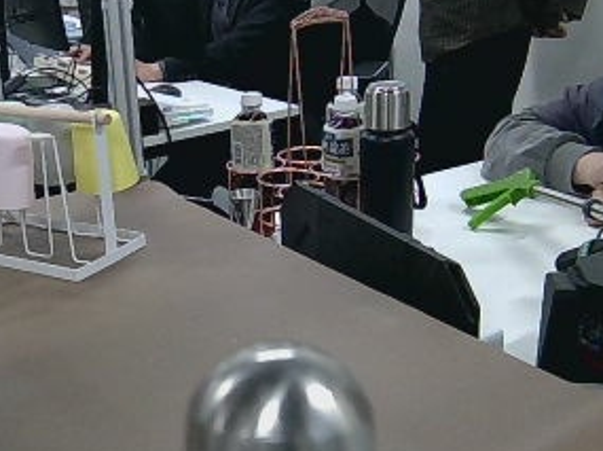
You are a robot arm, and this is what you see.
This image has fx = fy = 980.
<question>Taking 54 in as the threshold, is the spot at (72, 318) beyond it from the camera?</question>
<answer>no</answer>
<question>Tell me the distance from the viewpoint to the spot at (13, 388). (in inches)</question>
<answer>32.9 in from the camera.</answer>
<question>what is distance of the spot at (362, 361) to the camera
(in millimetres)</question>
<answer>The spot at (362, 361) sits about 869 mm away.</answer>
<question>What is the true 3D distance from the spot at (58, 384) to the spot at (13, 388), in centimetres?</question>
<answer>Around 4.0 cm, point to point.</answer>
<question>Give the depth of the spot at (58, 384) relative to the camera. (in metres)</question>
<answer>I'd estimate 0.837 m.</answer>
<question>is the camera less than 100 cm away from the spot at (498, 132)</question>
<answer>no</answer>
